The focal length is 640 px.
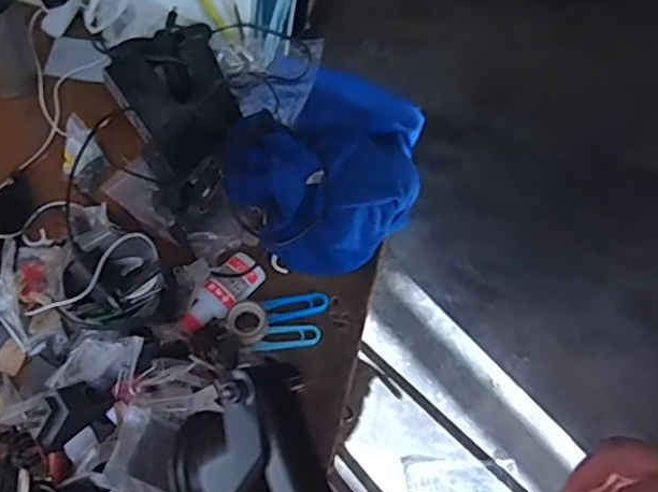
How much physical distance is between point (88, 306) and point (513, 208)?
1.25 metres

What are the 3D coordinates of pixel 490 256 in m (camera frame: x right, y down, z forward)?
(0.363, 0.026, 1.554)

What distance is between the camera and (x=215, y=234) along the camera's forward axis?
64.7 centimetres

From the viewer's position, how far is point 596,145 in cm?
183.5

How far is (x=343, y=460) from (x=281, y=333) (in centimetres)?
74.9

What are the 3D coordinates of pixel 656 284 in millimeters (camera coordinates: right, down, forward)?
(725, 90, 1580)

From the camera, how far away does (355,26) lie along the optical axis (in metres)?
1.98

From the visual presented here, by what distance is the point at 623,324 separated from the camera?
5.052 ft

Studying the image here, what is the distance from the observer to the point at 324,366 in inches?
23.43

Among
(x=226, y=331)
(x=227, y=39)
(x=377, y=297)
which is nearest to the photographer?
(x=226, y=331)

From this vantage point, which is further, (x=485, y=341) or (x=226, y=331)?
(x=485, y=341)

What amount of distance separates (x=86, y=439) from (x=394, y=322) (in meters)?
1.00

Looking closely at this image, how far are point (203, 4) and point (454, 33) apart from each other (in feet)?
4.41

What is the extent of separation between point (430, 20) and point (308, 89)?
1369 mm

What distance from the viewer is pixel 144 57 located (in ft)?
2.24

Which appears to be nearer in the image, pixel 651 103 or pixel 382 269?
pixel 382 269

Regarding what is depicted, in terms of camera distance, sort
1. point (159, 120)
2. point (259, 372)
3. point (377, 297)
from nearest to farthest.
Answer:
point (259, 372) < point (159, 120) < point (377, 297)

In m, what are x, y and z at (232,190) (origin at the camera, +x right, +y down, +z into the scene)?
(-0.098, -0.055, 0.639)

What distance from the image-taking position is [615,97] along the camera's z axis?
6.070 ft

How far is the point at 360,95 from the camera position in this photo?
73.3 cm

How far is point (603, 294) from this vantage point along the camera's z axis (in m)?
1.56

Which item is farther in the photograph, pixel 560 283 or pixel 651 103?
pixel 651 103

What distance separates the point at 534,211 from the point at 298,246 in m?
1.11
